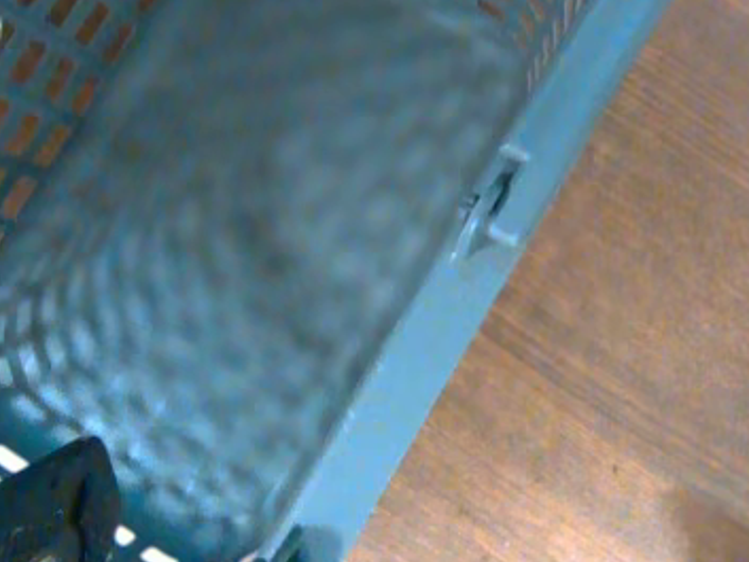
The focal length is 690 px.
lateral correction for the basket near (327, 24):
83 millimetres left
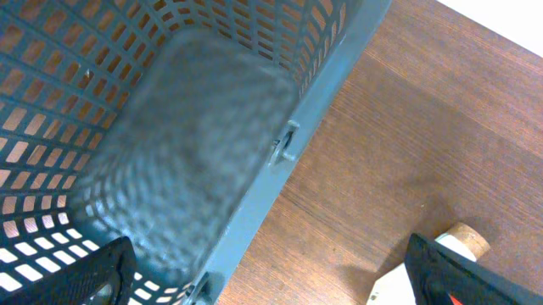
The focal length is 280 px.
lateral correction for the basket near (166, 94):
165 millimetres left
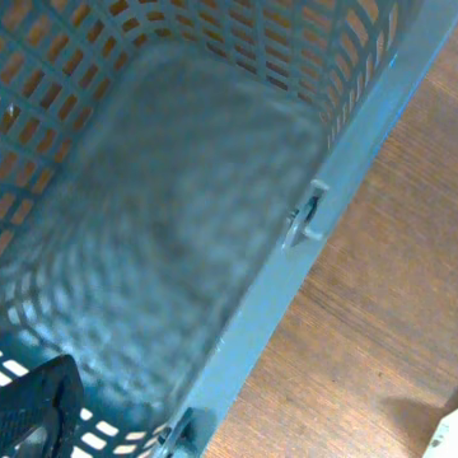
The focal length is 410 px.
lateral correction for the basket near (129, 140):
165 millimetres left
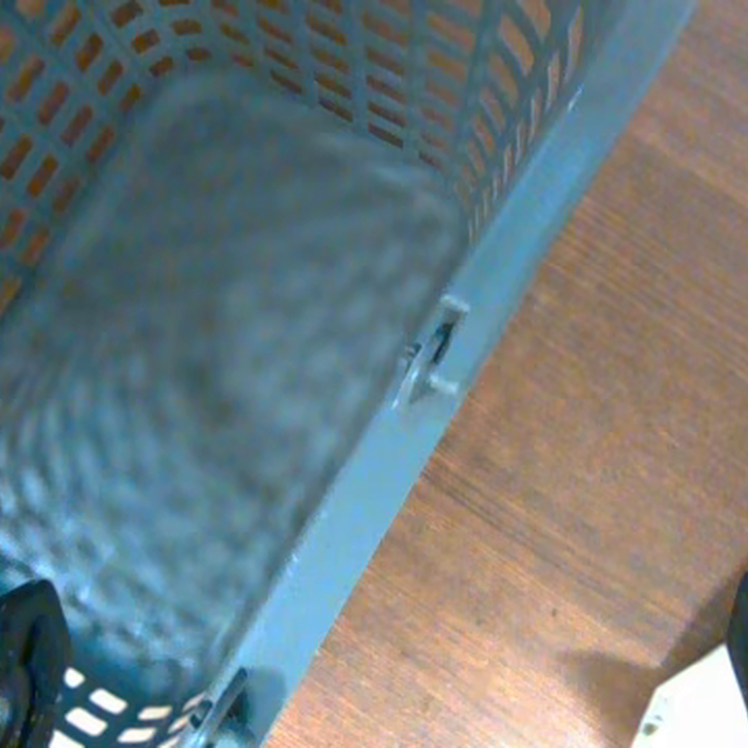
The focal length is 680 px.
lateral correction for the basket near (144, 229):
165 millimetres left
